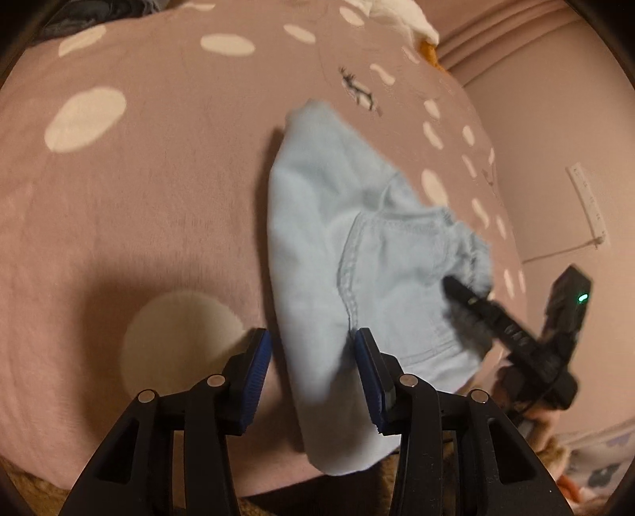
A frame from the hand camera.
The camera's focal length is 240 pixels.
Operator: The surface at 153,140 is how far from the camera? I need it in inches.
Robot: 4.5
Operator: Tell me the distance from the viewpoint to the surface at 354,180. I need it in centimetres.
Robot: 14.4
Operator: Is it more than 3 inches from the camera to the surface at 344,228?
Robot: Yes.
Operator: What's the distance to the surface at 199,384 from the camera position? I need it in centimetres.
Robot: 7.1
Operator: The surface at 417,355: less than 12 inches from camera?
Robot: Yes.
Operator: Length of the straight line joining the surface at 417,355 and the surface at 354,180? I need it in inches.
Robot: 5.4
